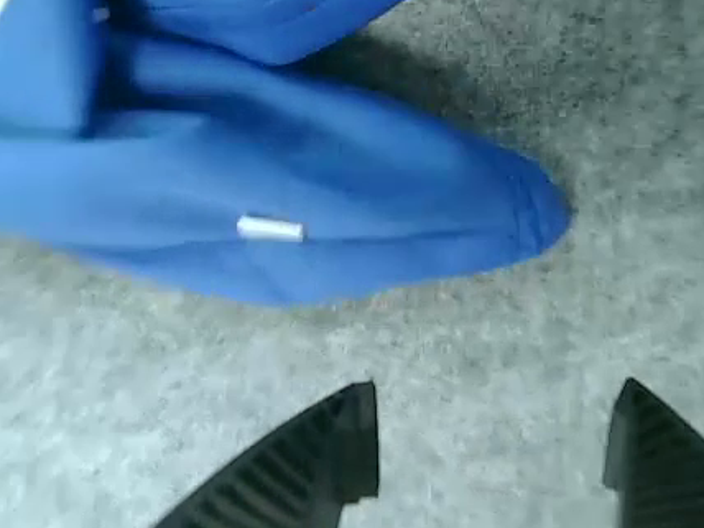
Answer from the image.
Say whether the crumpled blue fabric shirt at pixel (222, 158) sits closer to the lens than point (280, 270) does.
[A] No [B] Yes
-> [B] Yes
